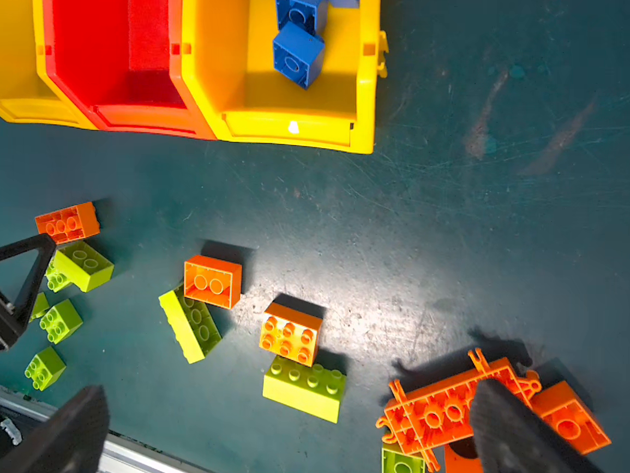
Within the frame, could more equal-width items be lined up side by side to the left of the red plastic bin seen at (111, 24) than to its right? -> No
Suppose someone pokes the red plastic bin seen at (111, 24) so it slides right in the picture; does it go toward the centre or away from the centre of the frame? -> Toward the centre
